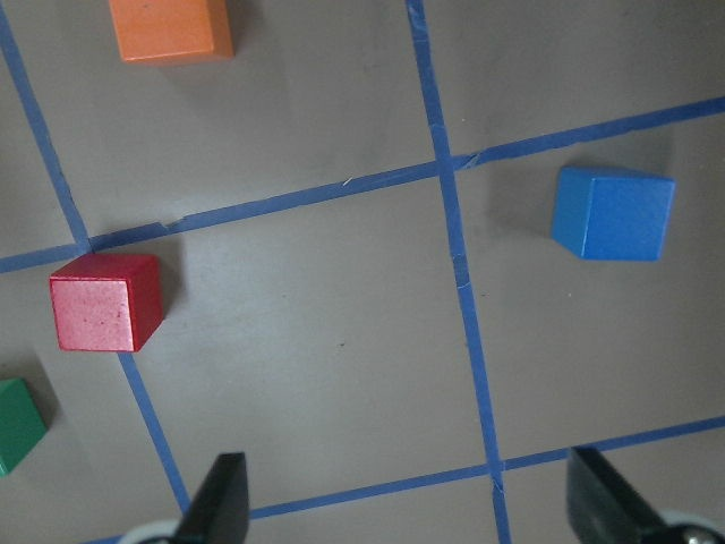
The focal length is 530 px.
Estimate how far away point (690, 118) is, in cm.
33.4
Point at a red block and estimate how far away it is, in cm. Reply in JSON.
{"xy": [104, 295], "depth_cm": 31.1}
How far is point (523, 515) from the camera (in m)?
0.428
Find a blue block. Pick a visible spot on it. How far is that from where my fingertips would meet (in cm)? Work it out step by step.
Where the fingertips would meet: at (403, 461), depth ≈ 16.0 cm
Blue block: at (613, 210), depth ≈ 30.1 cm
Forward = object depth − fingertip depth = 30.1 − 16.0 = 14.1 cm
Right of the fingertips ≈ 13.0 cm
Down from the fingertips ≈ -9.3 cm
Distance = √(forward² + right² + down²) = √(14.1² + 13.0² + (-9.3)²) = 21.3 cm
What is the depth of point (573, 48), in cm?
32.0
